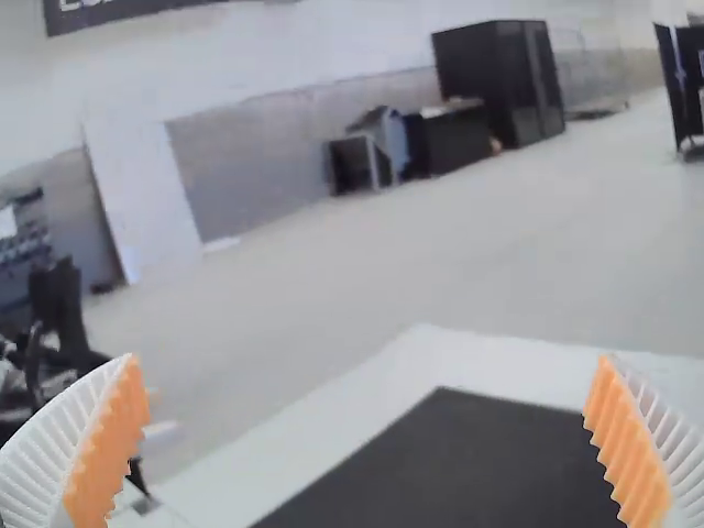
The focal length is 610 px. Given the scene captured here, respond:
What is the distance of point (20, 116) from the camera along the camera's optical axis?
7.665ft

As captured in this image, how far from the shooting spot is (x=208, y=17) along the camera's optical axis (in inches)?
117.45

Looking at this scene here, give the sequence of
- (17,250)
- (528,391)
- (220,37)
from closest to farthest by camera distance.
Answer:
(528,391) < (17,250) < (220,37)

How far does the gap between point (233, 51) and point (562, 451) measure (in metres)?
2.926

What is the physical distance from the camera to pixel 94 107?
102.51 inches

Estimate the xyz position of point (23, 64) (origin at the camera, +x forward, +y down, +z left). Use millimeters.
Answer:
(2302, -1029, 1624)

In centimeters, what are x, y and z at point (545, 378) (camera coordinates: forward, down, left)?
(107.8, 19.1, -34.5)

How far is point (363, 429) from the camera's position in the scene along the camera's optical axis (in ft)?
3.430

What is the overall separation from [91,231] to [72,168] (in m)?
0.324

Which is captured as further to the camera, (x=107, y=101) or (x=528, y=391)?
(x=107, y=101)

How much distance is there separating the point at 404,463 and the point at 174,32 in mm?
2732

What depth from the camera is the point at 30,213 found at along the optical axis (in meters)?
2.396

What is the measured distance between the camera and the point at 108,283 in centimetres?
270.2

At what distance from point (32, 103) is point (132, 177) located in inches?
26.85

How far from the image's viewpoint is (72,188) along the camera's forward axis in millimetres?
2540

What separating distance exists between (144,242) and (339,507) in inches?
90.61

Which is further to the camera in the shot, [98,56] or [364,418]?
[98,56]

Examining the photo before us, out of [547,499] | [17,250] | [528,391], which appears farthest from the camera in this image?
[17,250]

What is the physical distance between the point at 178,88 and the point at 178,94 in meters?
0.030

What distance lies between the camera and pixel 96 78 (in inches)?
102.07

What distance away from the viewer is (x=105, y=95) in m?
2.639

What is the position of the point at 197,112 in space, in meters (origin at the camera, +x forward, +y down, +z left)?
(3.012, -0.873, 0.863)

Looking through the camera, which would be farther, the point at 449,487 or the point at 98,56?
the point at 98,56
